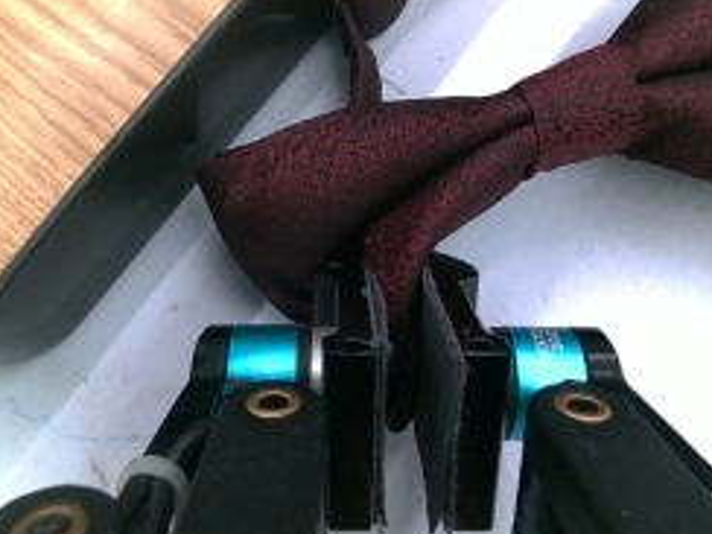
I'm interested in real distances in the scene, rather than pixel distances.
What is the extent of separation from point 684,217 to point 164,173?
0.311 feet

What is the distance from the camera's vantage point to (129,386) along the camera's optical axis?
11.4cm

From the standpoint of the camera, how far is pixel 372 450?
0.252 ft

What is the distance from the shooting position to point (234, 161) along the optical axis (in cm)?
9.0

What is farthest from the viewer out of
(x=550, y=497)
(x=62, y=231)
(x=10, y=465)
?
(x=10, y=465)

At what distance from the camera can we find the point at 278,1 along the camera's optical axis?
0.335 feet

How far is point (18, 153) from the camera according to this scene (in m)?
0.113

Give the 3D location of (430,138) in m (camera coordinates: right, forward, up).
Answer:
(0.010, 0.089, 0.018)

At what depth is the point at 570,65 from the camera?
9.5 cm

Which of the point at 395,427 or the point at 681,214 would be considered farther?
the point at 681,214

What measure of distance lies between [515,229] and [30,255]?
0.083 metres

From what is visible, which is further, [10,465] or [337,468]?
[10,465]

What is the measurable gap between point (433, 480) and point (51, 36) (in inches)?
4.11

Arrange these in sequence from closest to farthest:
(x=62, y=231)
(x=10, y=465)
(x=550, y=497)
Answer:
(x=550, y=497) < (x=62, y=231) < (x=10, y=465)

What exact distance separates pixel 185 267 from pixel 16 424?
42 mm

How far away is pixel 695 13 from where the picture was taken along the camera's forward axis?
0.096 metres

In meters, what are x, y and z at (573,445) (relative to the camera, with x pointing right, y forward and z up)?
(0.021, 0.063, -0.018)

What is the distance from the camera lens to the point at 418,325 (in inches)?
3.47

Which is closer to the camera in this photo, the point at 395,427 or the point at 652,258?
the point at 395,427

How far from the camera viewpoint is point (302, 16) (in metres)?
0.113

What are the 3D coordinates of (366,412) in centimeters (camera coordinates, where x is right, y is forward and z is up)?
(0.1, 7.6, -1.7)

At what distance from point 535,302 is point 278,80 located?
64 mm
